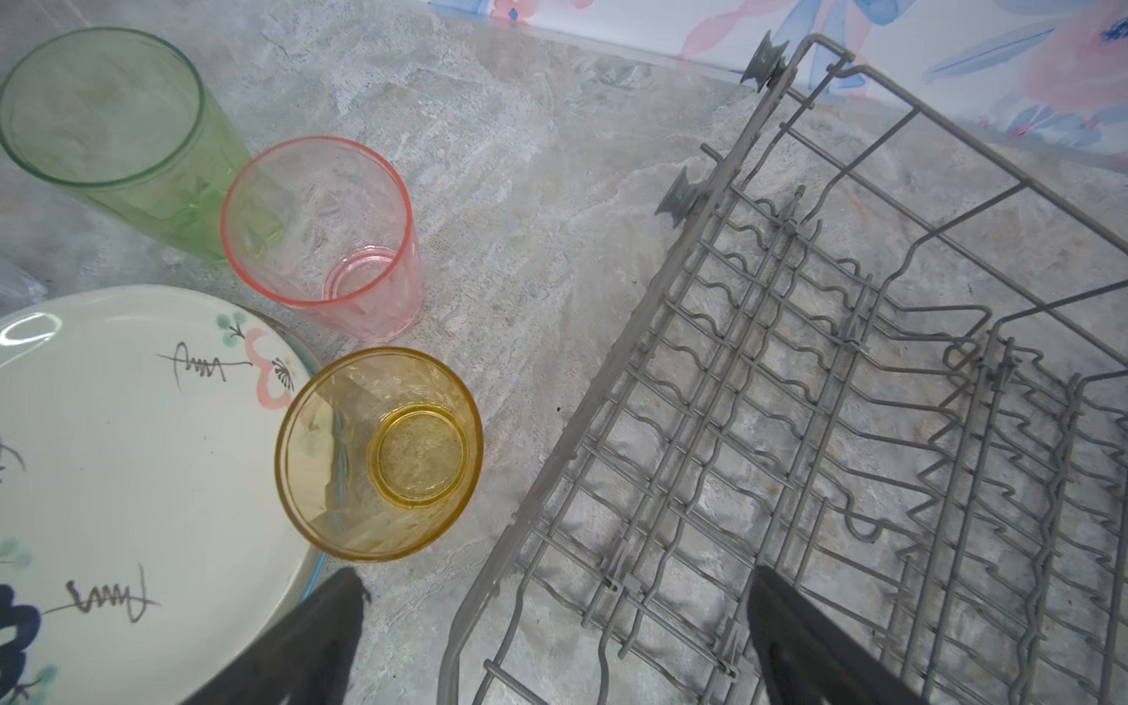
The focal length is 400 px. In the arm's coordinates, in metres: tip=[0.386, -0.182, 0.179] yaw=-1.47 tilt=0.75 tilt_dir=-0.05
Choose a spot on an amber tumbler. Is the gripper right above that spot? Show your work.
Amber tumbler: pixel (379, 452)
Where the gripper would land: (515, 524)
Error right in the picture ≈ -0.085 m
Error up in the picture ≈ 0.042 m
Picture right, in the arm's axes = (cos(yaw), sin(yaw)) = (cos(-1.47), sin(-1.47)) = (0.101, -0.995)
Picture up, in the arm's axes = (-sin(yaw), cos(yaw)) = (0.995, 0.101)
Move = error right × picture right + error up × picture up = -0.085 × (0.101, -0.995) + 0.042 × (0.995, 0.101) = (0.033, 0.089) m
Goal = tip + move = (0.386, -0.182) + (0.033, 0.089) = (0.419, -0.093) m
Distance to move = √(0.033² + 0.089²) = 0.095 m
Lined up (within 0.02 m)? 0.095 ≥ 0.02, so no
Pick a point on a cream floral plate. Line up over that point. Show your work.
Cream floral plate: pixel (122, 457)
Where the gripper would land: (515, 524)
Error right in the picture ≈ -0.206 m
Error up in the picture ≈ 0.038 m
Picture right, in the arm's axes = (cos(yaw), sin(yaw)) = (cos(-1.47), sin(-1.47)) = (0.101, -0.995)
Picture up, in the arm's axes = (-sin(yaw), cos(yaw)) = (0.995, 0.101)
Move = error right × picture right + error up × picture up = -0.206 × (0.101, -0.995) + 0.038 × (0.995, 0.101) = (0.017, 0.209) m
Goal = tip + move = (0.386, -0.182) + (0.017, 0.209) = (0.403, 0.027) m
Distance to move = √(0.017² + 0.209²) = 0.210 m
Lined up before moving (within 0.02 m)? 0.210 ≥ 0.02, so no
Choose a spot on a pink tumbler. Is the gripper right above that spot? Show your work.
Pink tumbler: pixel (324, 244)
Where the gripper would land: (515, 524)
Error right in the picture ≈ -0.133 m
Error up in the picture ≈ 0.172 m
Picture right, in the arm's axes = (cos(yaw), sin(yaw)) = (cos(-1.47), sin(-1.47)) = (0.101, -0.995)
Picture up, in the arm's axes = (-sin(yaw), cos(yaw)) = (0.995, 0.101)
Move = error right × picture right + error up × picture up = -0.133 × (0.101, -0.995) + 0.172 × (0.995, 0.101) = (0.158, 0.150) m
Goal = tip + move = (0.386, -0.182) + (0.158, 0.150) = (0.544, -0.032) m
Distance to move = √(0.158² + 0.150²) = 0.218 m
Lined up (within 0.02 m)? 0.218 ≥ 0.02, so no
